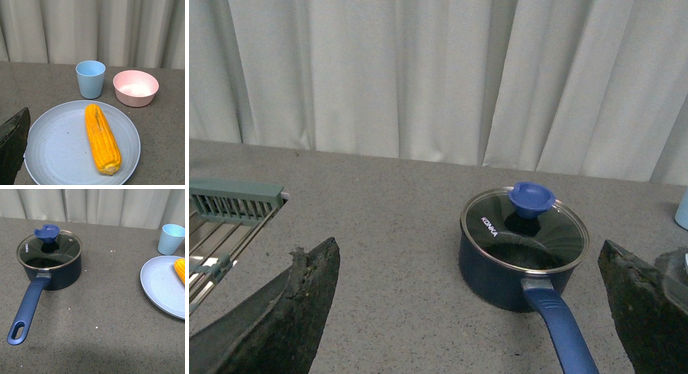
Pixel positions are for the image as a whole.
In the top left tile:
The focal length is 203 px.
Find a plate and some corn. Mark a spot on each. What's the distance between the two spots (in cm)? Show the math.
Plate: at (57, 146), depth: about 41.5 cm
Corn: at (102, 138), depth: about 37.3 cm
Difference across the image: about 9.7 cm
Depth difference = 41.5 - 37.3 = 4.2 cm
Distance = sqrt(difference across the image^2 + depth difference^2) = sqrt(9.7^2 + 4.2^2) = 10.6 cm
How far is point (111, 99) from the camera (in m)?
0.55
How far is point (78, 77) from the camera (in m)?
0.52
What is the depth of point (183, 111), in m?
0.51
